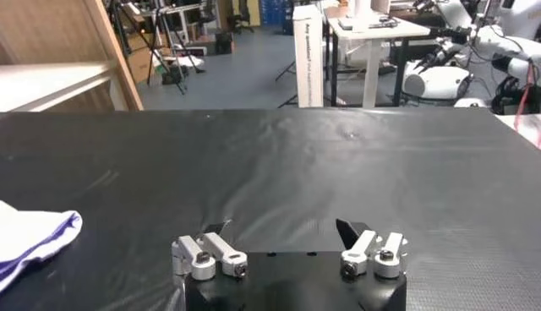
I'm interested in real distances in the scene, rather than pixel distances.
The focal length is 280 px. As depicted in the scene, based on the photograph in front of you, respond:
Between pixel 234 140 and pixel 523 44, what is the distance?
54.41 inches

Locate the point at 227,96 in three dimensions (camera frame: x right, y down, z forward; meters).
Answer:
(-0.484, -0.701, 3.066)

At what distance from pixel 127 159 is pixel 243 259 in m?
0.380

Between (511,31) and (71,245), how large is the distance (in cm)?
182.6

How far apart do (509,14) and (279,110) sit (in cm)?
144.7

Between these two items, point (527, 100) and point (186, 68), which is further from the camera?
point (186, 68)

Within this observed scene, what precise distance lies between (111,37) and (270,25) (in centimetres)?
656.6

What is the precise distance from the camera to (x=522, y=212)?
0.291 metres

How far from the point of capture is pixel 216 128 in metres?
0.518

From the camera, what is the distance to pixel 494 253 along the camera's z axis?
9.99 inches

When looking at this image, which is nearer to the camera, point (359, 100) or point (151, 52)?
point (359, 100)

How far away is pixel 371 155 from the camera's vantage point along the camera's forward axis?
0.402m

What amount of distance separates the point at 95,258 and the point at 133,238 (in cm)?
3.9

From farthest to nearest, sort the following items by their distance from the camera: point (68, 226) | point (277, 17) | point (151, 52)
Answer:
point (277, 17) → point (151, 52) → point (68, 226)

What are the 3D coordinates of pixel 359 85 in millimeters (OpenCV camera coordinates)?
(947, -803, 2986)

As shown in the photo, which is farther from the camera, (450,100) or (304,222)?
(450,100)

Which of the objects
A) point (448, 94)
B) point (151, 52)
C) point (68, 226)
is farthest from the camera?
point (151, 52)

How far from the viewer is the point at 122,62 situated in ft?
3.616

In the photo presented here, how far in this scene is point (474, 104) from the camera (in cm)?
170.4

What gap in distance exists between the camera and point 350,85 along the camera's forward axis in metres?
3.011

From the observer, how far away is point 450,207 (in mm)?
305

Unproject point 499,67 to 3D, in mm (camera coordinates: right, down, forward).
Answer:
(1267, -519, 1533)

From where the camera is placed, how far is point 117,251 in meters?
0.291
